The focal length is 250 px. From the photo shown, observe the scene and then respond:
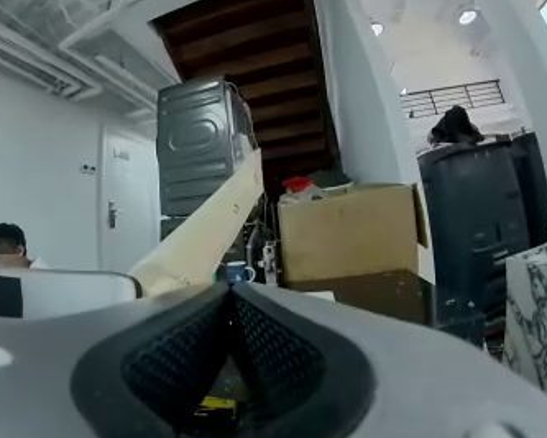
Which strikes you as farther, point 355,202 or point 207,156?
point 207,156

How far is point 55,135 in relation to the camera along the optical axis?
177.2cm

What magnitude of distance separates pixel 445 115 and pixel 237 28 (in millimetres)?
1636

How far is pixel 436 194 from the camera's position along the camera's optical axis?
1.200 metres

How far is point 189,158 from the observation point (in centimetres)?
128.3

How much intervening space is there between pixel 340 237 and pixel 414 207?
0.981 ft

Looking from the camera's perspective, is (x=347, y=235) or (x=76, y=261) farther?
(x=76, y=261)

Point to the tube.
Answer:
(204, 232)

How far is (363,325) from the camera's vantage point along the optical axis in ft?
0.266

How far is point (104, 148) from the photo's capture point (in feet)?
7.910

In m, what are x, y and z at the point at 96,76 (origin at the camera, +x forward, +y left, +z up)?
(1.728, 1.684, 1.304)

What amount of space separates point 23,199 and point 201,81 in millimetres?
1876

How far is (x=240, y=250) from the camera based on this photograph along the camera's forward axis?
126.6 centimetres

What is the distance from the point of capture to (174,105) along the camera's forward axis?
128.5cm

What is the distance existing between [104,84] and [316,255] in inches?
96.69

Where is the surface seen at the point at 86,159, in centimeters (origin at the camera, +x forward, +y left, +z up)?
(217.4, 201.5, 56.1)

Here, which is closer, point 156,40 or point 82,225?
point 156,40

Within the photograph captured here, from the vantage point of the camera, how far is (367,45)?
1065 mm
